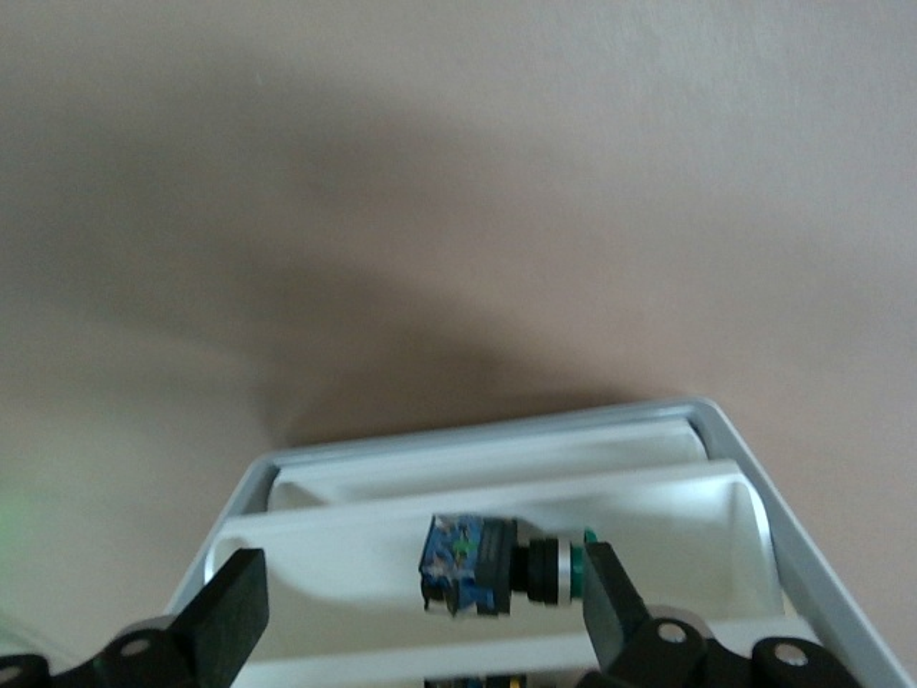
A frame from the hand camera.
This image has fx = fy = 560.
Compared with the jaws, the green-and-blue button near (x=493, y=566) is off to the right.
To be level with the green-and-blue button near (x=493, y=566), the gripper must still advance 79 millimeters.
